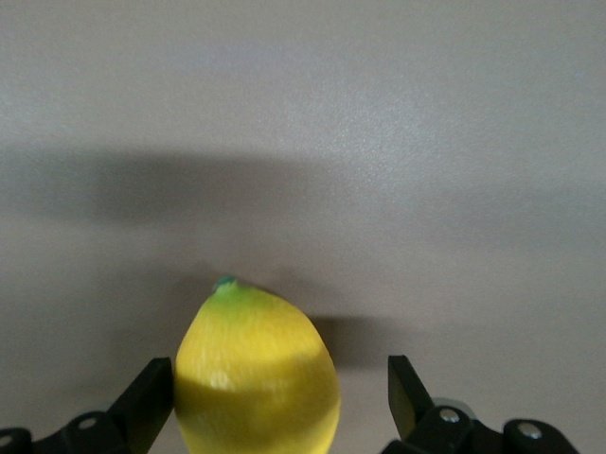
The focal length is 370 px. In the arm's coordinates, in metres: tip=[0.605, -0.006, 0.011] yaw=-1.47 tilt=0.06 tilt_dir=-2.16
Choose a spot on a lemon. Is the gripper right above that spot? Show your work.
Lemon: pixel (258, 383)
Going straight down, the gripper lands at: (281, 361)
Error right in the image: about -0.007 m
Error up in the image: about 0.012 m (as if seen from straight overhead; perspective puts the point's pixel below the landing spot)
Image right, in the arm's axes = (cos(yaw), sin(yaw)) = (cos(-1.47), sin(-1.47)) = (0.101, -0.995)
Image up, in the arm's axes = (-sin(yaw), cos(yaw)) = (0.995, 0.101)
Move = error right * image right + error up * image up = -0.007 * (0.101, -0.995) + 0.012 * (0.995, 0.101) = (0.011, 0.008) m
New position = tip + move = (0.605, -0.006) + (0.011, 0.008) = (0.616, 0.002) m
Distance to move = sqrt(0.011^2 + 0.008^2) = 0.014 m
Lined up (within 0.02 m)? 0.014 < 0.02, so yes
